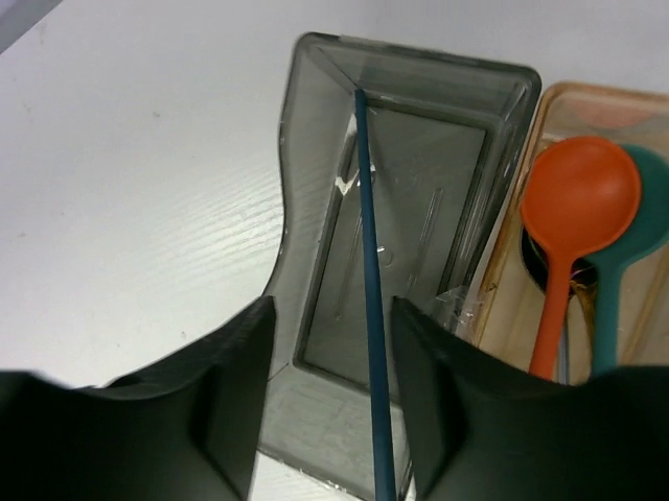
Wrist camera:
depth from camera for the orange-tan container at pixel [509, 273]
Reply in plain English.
Approximately 19 cm.
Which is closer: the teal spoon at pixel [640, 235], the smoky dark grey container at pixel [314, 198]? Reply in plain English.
The teal spoon is nearer.
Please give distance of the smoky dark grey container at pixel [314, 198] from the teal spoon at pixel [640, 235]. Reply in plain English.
My estimate is 13 cm.
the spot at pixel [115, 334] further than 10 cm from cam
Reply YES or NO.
YES
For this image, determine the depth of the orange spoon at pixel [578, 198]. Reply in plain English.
Around 15 cm.
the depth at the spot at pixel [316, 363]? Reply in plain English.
The depth is 22 cm.
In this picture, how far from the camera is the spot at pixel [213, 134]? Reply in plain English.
The depth is 22 cm.
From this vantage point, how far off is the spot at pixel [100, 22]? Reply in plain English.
Roughly 24 cm.
